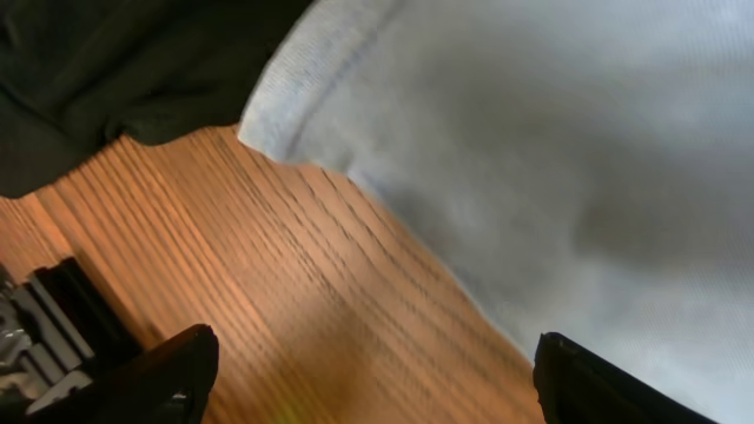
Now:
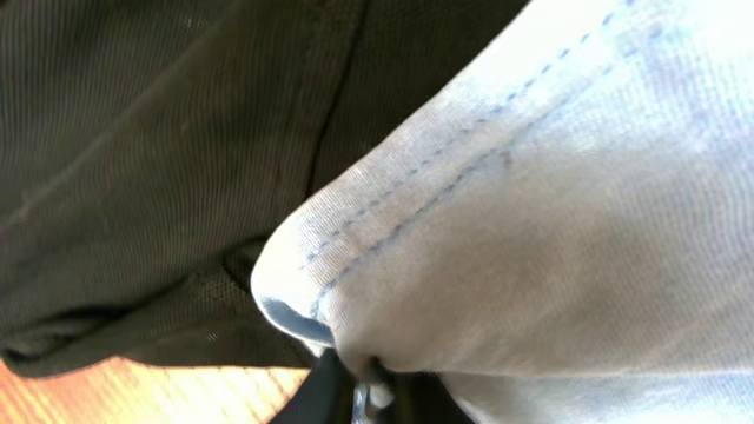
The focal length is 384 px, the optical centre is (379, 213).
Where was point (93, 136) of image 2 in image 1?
out of view
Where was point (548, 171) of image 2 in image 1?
out of view
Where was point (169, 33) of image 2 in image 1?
out of view
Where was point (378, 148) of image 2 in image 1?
out of view
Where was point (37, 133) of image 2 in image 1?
out of view
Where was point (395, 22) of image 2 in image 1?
out of view
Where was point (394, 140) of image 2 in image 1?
out of view
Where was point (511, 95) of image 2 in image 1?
out of view
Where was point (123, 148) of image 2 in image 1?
out of view
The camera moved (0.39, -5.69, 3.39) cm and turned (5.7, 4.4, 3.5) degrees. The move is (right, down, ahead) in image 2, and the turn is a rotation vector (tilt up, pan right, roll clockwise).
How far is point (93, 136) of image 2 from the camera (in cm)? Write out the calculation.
Same point in image 1: out of view, so can't triangulate
Depth by eye ≈ 10.2 cm
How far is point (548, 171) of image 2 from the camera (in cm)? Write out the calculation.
Same point in image 1: out of view, so can't triangulate
Depth by eye ≈ 8.6 cm
